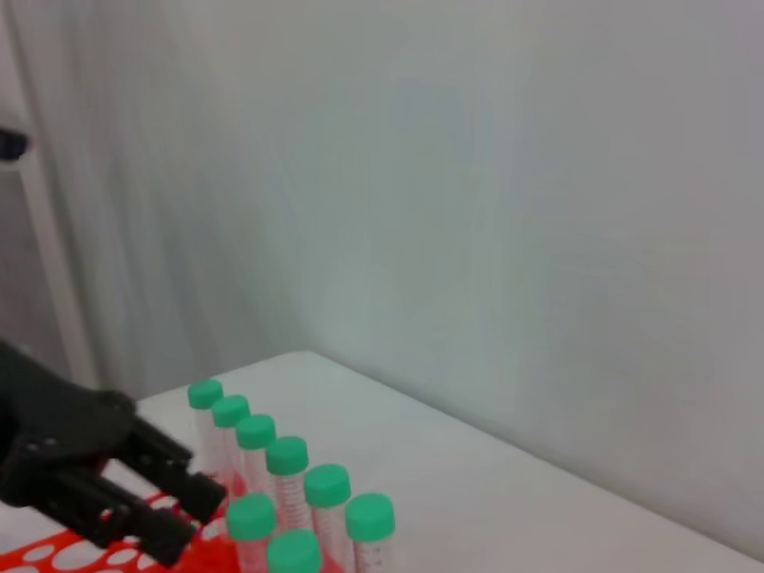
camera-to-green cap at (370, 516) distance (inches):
12
